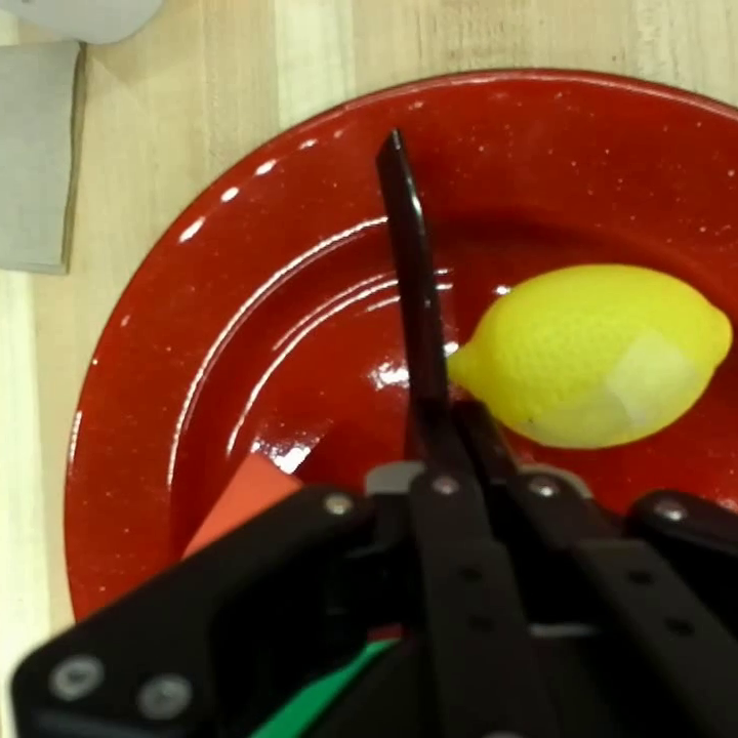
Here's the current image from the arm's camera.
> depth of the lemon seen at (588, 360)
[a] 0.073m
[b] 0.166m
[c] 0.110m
b
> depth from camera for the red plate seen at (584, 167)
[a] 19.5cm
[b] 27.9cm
a
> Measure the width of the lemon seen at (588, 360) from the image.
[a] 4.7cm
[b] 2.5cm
a
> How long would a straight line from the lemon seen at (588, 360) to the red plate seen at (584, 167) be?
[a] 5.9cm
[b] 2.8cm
a
